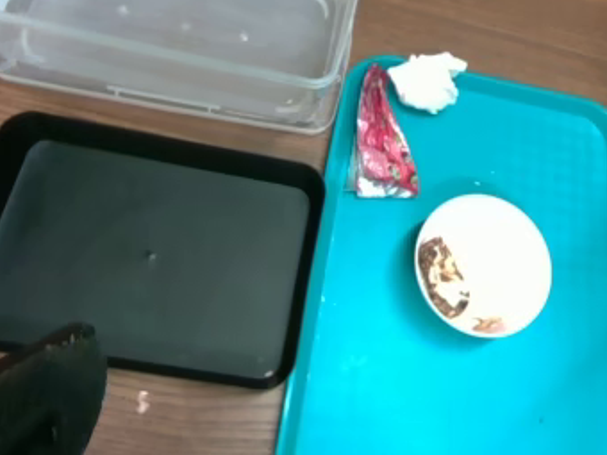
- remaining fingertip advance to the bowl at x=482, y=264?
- 13.7 in
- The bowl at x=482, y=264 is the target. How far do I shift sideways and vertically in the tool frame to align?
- right 3.5 in, down 9.7 in
